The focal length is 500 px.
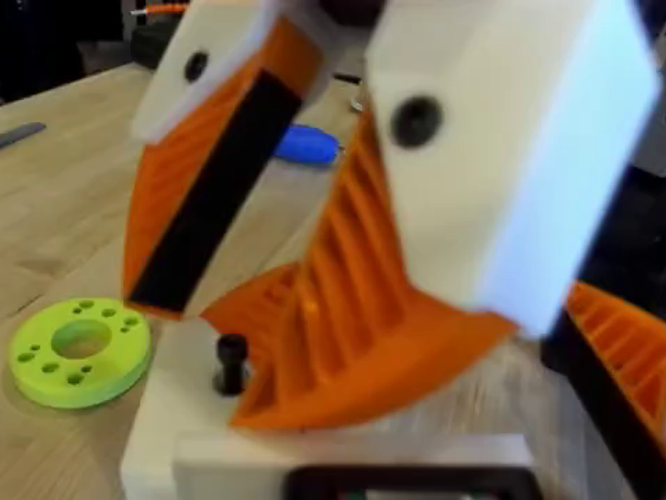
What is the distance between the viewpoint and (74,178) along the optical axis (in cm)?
52.7

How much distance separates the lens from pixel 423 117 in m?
0.096

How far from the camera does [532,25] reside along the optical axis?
8.7 centimetres

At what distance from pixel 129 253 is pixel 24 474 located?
0.192m

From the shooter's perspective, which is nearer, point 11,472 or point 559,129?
point 559,129

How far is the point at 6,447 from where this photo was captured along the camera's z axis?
0.279 meters

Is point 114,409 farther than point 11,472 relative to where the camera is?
Yes

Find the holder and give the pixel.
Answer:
(169, 422)

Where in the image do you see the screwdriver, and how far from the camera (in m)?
[308,143], 0.615 m

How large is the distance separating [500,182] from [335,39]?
105 mm

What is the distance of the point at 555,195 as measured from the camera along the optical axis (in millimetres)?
90

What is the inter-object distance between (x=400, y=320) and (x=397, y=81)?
0.047 meters

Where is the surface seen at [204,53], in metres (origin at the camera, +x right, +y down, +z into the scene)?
(-0.042, -0.065, 0.165)

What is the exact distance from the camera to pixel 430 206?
92 mm

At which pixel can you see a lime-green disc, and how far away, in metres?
(81, 352), 0.339 metres

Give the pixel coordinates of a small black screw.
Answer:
[229,364]

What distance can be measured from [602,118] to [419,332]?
50 millimetres

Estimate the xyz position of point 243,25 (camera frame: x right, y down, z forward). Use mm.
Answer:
(-28, -70, 158)

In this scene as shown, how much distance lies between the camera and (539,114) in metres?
0.085

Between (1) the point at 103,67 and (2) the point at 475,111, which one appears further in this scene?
(1) the point at 103,67

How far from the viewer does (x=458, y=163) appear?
9.0 centimetres
